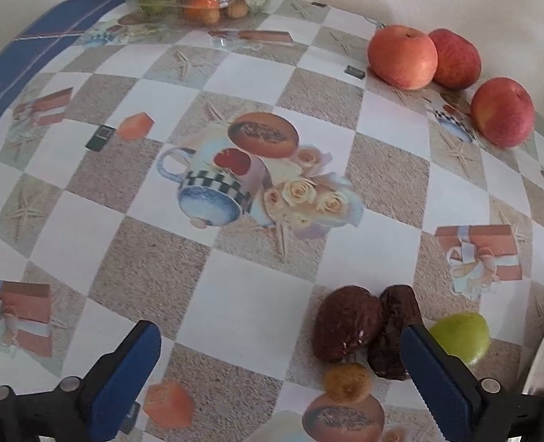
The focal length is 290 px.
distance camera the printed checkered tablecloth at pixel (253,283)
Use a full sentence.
The printed checkered tablecloth at pixel (253,283) lies at roughly 16.9 cm from the camera.

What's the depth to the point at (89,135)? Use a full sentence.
The point at (89,135) sits 20.2 cm from the camera.

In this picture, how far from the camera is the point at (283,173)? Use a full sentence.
The distance between the lens and the point at (283,173) is 19.9 cm.

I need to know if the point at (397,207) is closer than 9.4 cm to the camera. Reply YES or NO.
NO

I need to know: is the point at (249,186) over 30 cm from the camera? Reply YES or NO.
NO

